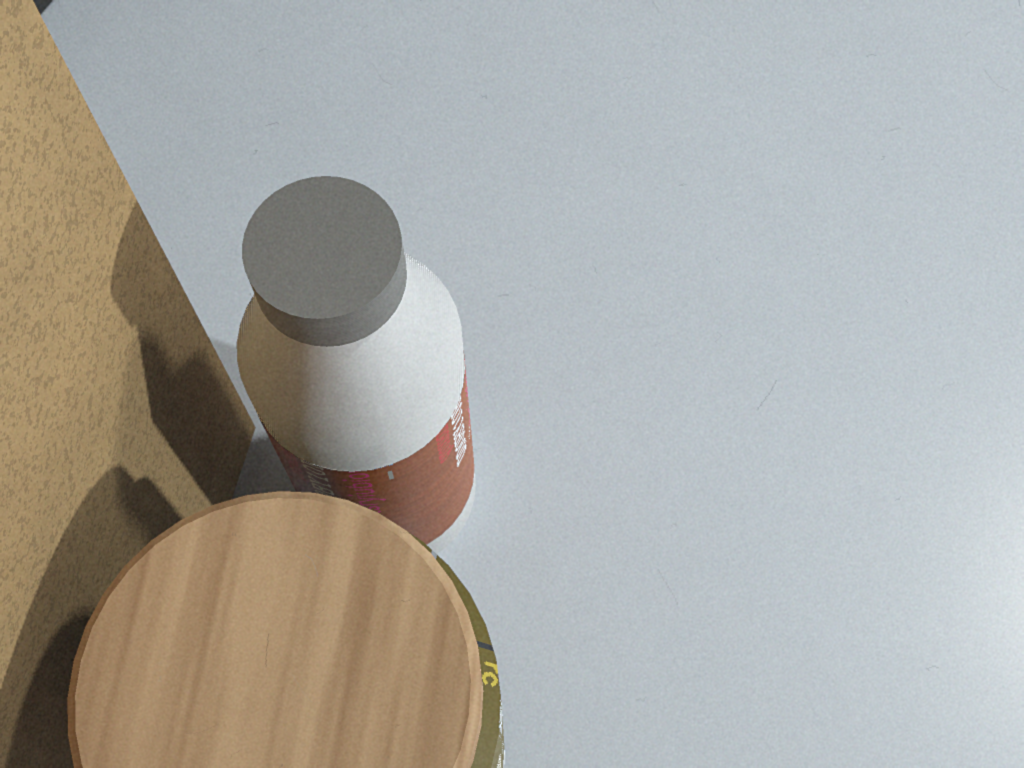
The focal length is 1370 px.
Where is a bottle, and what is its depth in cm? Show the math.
Pixel: (356, 358)
Edge pixels: (240, 377), (464, 356)
Span in pixels = √((464 - 240)² + (377 - 356)²) = 225 px
Real span ≈ 4.8 cm
Distance from the camera = focal length · real span / span in pixels = 1370 · 4.8 / 225 = 29.2 cm
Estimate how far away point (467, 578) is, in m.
0.385
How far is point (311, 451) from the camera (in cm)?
29.5
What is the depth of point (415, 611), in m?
0.260
